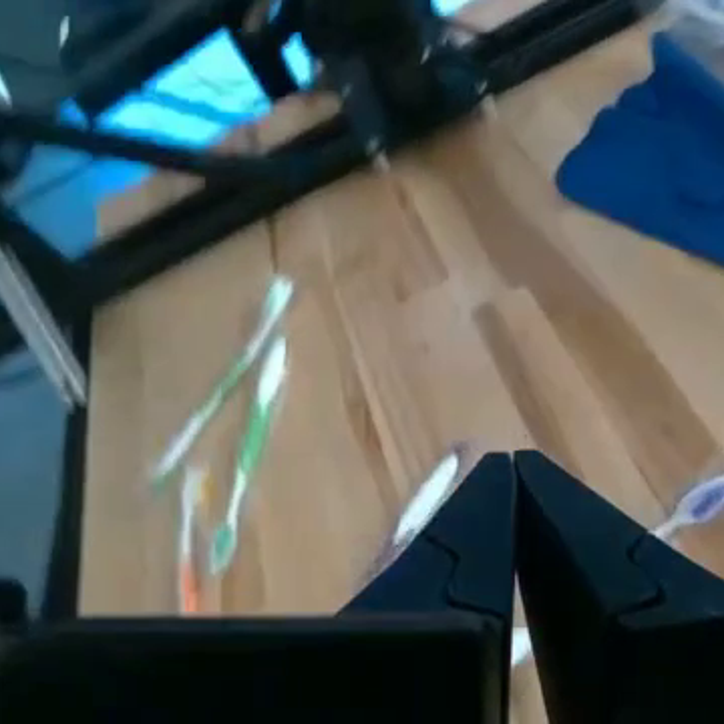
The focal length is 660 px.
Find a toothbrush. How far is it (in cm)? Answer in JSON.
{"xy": [274, 365], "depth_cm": 47.8}
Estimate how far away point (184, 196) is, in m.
0.625
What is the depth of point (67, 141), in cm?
49.8
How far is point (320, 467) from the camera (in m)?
0.420
